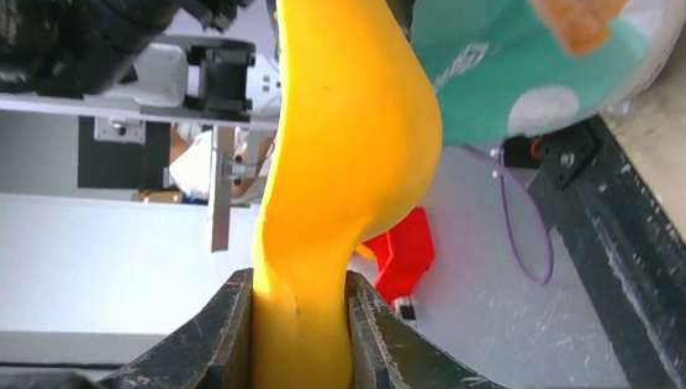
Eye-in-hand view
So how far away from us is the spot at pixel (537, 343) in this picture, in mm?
596 millimeters
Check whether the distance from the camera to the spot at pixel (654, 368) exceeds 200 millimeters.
Yes
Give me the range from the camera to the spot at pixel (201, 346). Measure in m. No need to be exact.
0.09 meters
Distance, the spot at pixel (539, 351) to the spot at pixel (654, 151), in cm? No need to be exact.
24 centimeters
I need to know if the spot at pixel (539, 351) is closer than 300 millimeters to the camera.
No
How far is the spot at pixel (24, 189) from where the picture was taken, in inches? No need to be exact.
119 inches
